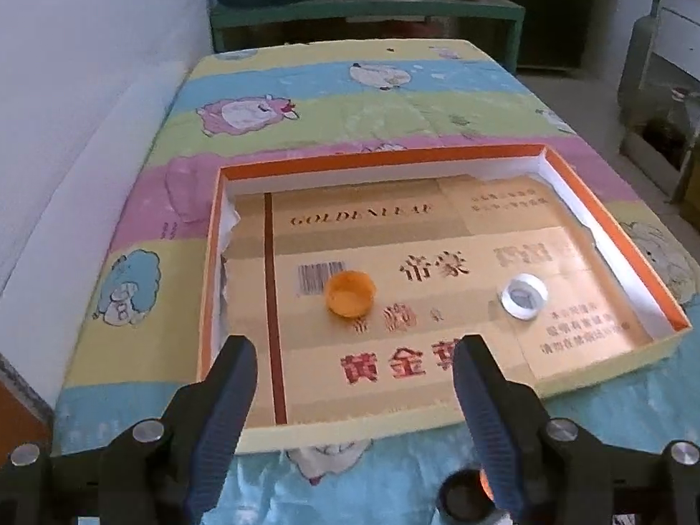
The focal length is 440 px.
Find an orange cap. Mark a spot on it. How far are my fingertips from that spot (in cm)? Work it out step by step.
Where the fingertips would meet: pixel (355, 345), depth ≈ 13.1 cm
Orange cap: pixel (350, 293), depth ≈ 27.4 cm
Forward = object depth − fingertip depth = 27.4 − 13.1 = 14.3 cm
Right of the fingertips ≈ -0.4 cm
Down from the fingertips ≈ 0.4 cm
Distance = √(forward² + right² + down²) = √(14.3² + (-0.4)² + 0.4²) = 14.3 cm
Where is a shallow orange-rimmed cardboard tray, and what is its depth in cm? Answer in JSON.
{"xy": [382, 159], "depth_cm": 37.2}
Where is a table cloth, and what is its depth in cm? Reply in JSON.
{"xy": [332, 103], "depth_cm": 52.0}
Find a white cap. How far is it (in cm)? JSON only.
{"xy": [522, 295], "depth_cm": 28.1}
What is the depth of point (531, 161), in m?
0.393
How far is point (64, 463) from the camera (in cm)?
6.5
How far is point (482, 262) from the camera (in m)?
0.305
